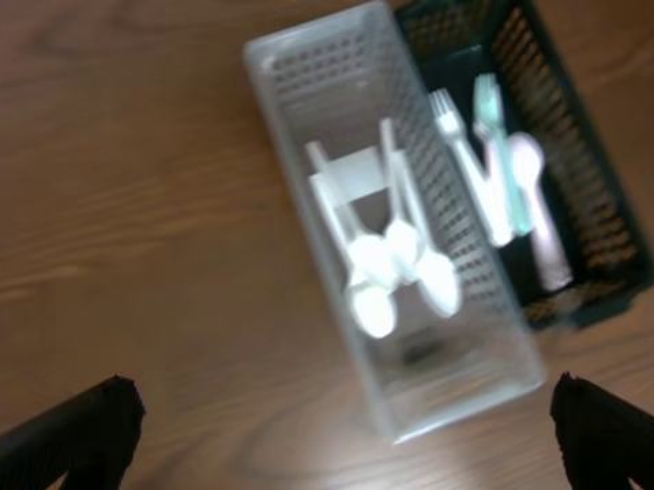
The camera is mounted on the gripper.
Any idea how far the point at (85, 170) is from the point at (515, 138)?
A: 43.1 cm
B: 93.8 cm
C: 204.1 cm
A

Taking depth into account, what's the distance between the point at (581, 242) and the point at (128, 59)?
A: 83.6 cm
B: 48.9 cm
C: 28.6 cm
B

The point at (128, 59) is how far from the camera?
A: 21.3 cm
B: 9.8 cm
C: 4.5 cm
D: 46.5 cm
D

